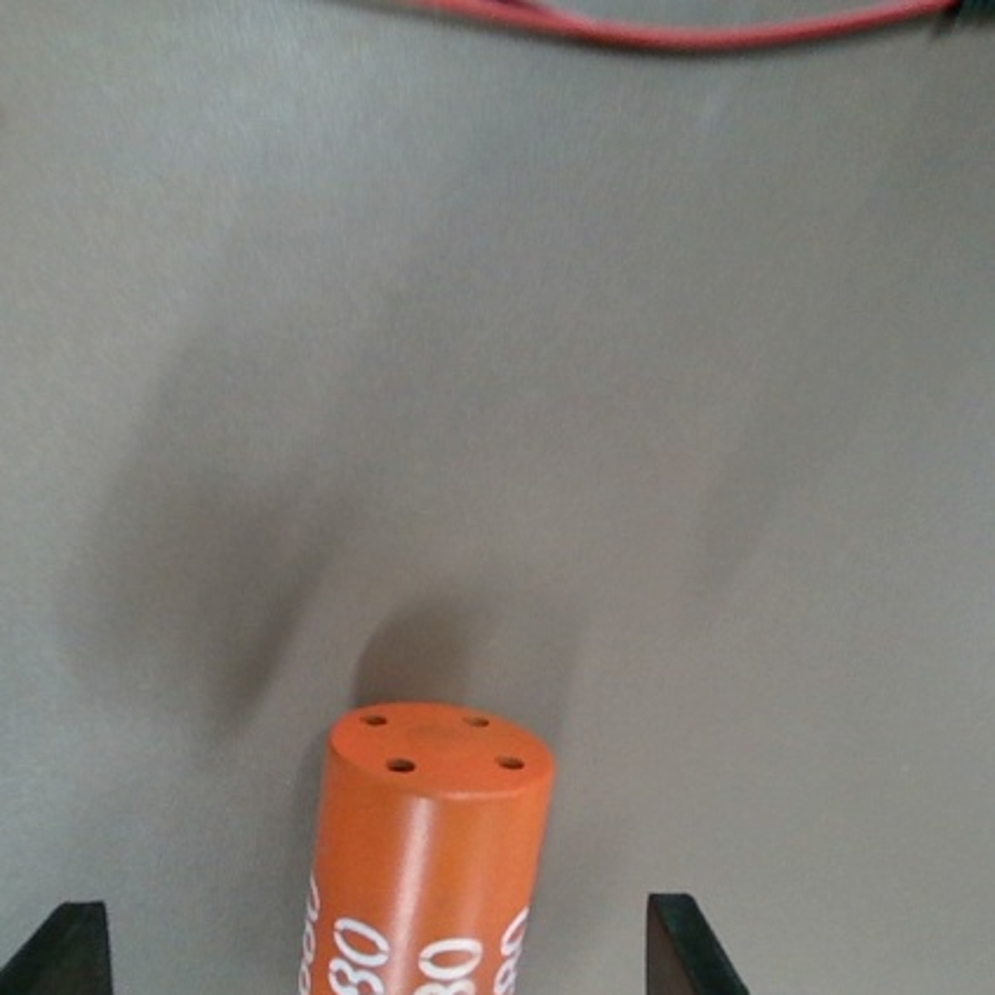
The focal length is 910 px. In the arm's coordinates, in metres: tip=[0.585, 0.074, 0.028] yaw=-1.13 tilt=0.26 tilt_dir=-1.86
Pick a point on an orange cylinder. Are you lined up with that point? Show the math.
Orange cylinder: pixel (422, 920)
Going straight down, the gripper lands at: (382, 917)
Gap right in the picture ~ 0.007 m
Gap up in the picture ~ -0.001 m
Picture right, in the arm's axes = (cos(yaw), sin(yaw)) = (cos(-1.13), sin(-1.13)) = (0.427, -0.904)
Picture up, in the arm's axes = (-sin(yaw), cos(yaw)) = (0.904, 0.427)
Move = gap right * picture right + gap up * picture up = 0.007 * (0.427, -0.904) + (-0.001) * (0.904, 0.427) = (0.002, -0.007) m
New position = tip + move = (0.585, 0.074) + (0.002, -0.007) = (0.587, 0.067) m
Distance to move = sqrt(0.002**2 + (-0.007)**2) = 0.007 m
Lined up (within 0.02 m)? 0.007 < 0.02, so yes
